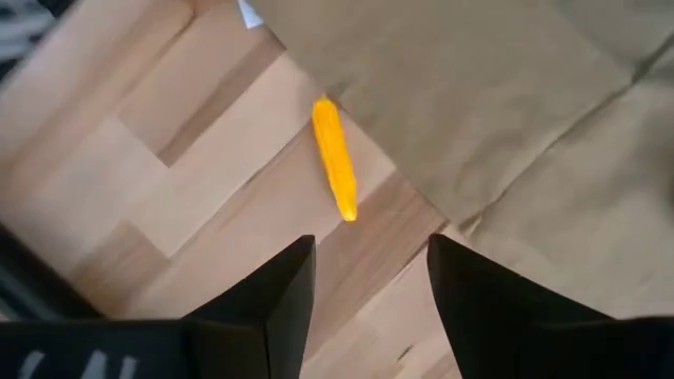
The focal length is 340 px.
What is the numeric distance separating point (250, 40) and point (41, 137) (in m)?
0.128

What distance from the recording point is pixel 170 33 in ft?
0.603

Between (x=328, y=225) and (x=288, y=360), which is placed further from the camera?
(x=328, y=225)

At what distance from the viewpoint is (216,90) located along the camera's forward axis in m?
0.187

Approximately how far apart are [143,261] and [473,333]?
186mm

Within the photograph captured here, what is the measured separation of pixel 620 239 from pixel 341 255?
0.528 ft

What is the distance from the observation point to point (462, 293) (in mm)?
81

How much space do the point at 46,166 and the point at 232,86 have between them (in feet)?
0.374

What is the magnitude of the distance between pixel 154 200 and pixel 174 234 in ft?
0.072

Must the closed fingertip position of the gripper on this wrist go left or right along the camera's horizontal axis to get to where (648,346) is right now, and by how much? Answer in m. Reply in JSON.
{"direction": "right", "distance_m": 0.023}

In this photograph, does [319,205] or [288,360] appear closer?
[288,360]

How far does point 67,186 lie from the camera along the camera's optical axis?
0.627 feet

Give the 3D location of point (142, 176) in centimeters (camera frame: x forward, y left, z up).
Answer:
(19.1, 11.2, 0.8)

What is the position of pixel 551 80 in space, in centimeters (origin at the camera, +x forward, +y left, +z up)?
(18.6, -11.5, 6.0)

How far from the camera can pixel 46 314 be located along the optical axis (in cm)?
18.0

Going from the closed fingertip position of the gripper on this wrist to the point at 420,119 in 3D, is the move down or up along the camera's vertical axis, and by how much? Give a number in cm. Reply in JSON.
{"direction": "up", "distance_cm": 5.7}

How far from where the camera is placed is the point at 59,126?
0.188 metres

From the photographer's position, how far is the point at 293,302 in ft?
0.253

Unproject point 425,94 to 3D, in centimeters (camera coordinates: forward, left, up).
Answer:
(18.7, -4.6, 5.2)

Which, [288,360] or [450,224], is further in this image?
[450,224]

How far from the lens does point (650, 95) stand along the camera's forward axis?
0.609ft

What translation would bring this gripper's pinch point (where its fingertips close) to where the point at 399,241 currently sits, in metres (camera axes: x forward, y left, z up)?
(0.087, -0.023, -0.011)

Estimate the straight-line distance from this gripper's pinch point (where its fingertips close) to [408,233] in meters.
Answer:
0.091

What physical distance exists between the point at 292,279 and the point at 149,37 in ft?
0.577

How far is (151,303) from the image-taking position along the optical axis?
7.79 inches
